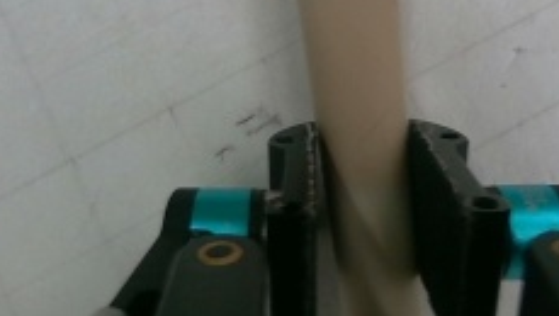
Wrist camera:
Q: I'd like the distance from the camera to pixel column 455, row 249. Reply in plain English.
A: The depth at pixel column 455, row 249 is 70 mm.
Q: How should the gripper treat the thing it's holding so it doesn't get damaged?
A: Hold it firmly but without squeezing too hard, so the jaws don't dent it.
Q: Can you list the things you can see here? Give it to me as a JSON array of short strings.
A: ["black gripper jaws", "tan stick-like object", "pale surface with faint lines"]
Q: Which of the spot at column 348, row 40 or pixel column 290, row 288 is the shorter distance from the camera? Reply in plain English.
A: Between the spot at column 348, row 40 and pixel column 290, row 288, the one closer to the camera is pixel column 290, row 288.
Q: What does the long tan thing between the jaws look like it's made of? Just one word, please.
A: Wood
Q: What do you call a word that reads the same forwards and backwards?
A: A palindrome
